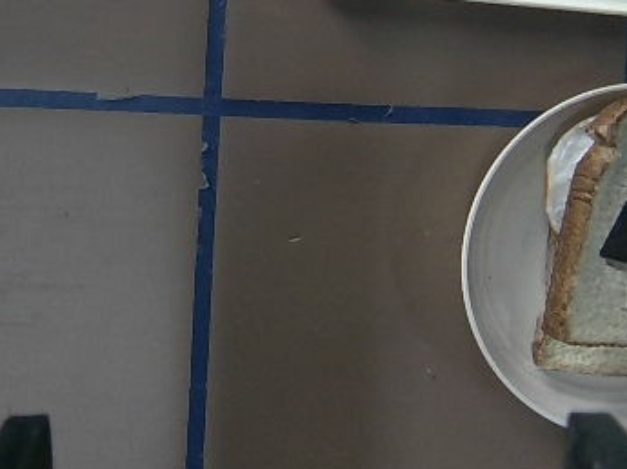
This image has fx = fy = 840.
**Does the part of the plate at pixel (504, 253) lie within pixel columns width / 2 to width? Answer in JSON.**
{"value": "yes"}

**If the camera were level and pointing due north, would the plate at pixel (504, 253) be toward the west or east? Answer in JSON.**
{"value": "east"}

